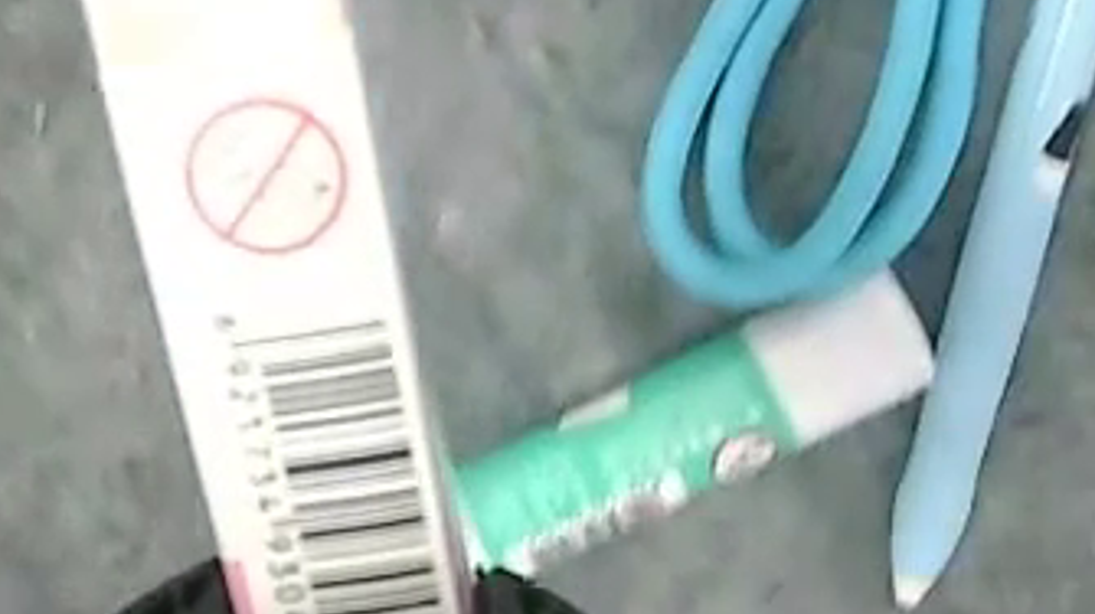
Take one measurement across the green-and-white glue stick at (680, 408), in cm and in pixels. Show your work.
True size: about 1.9 cm
Endpoints: (659, 364), (717, 485)
Size in the image = sqrt((717 - 659)^2 + (485 - 364)^2) = 134 px
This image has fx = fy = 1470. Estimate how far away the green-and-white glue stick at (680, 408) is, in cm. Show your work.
Distance from the camera = focal length * true size / size in the image = 1470 * 1.9 / 134 = 20.8 cm
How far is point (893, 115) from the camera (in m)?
0.206
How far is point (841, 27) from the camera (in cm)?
20.9
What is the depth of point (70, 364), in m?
0.221
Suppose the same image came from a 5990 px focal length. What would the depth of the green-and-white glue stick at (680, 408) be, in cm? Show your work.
Distance from the camera = focal length * true size / size in the image = 5990 * 1.9 / 134 = 84.9 cm
